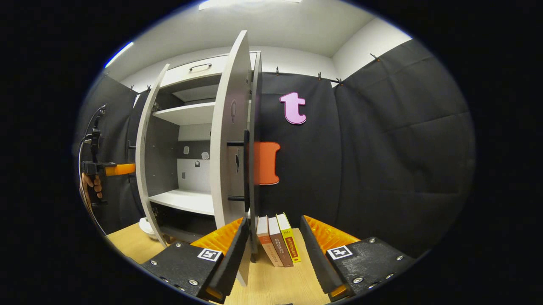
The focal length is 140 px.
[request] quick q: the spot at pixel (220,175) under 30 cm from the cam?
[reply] yes
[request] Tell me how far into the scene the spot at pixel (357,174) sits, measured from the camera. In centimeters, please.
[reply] 61.3
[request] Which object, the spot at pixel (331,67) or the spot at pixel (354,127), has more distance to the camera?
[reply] spot at pixel (331,67)
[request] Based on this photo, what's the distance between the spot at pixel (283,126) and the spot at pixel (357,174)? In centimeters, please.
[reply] 49.0
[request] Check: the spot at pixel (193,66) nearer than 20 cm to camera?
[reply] no
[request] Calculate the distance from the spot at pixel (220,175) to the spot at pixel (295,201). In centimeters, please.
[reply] 61.9
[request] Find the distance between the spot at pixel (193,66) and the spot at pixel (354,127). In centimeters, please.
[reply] 84.6
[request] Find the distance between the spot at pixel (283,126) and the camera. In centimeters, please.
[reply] 68.9
